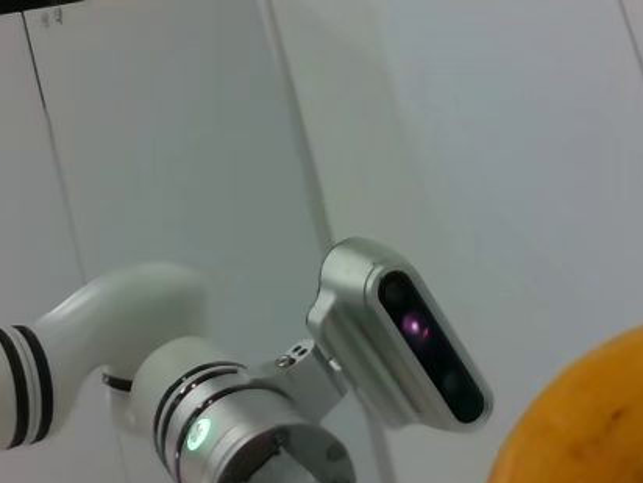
- pixel (355, 80)–pixel (25, 152) distance (metres): 0.58
- pixel (13, 0) camera depth (metres): 4.23
- deeper of pixel (355, 80) and pixel (25, 152): pixel (25, 152)
- pixel (231, 32) depth (metres): 1.56
